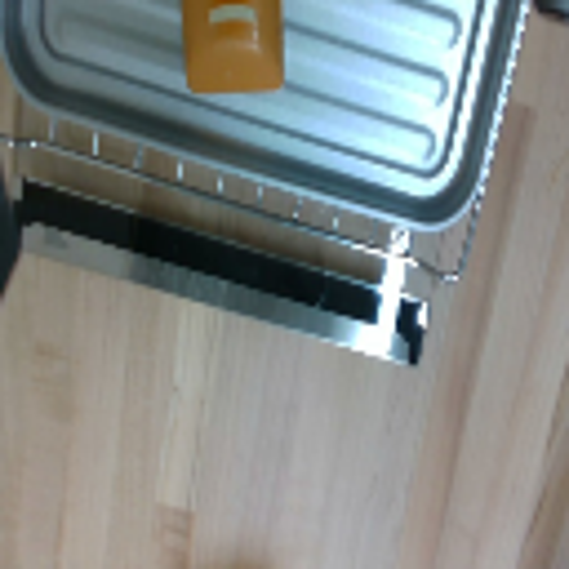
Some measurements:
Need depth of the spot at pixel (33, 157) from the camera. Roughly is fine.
14 in
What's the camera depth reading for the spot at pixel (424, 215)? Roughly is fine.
12 in
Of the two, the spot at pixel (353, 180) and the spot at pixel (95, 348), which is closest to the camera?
the spot at pixel (353, 180)
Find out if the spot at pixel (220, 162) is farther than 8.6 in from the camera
yes
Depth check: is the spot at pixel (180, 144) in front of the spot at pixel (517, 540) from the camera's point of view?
yes
